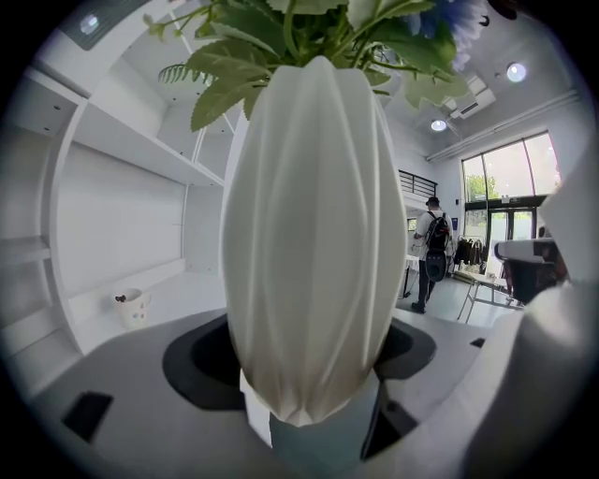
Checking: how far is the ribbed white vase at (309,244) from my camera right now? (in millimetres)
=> 59
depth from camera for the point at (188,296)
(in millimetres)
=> 446
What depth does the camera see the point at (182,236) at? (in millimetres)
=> 690
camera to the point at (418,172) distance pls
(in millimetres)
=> 3738
